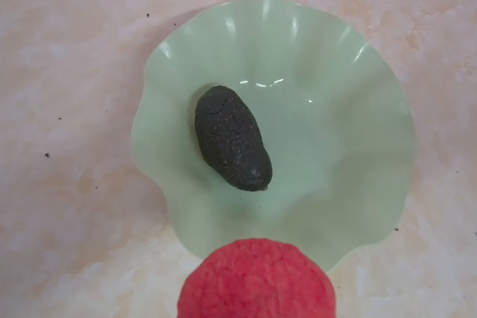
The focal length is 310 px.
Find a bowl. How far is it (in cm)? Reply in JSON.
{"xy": [369, 119], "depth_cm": 27.6}
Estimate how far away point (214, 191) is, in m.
0.267
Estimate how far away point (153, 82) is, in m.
0.239
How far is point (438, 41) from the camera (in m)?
0.374
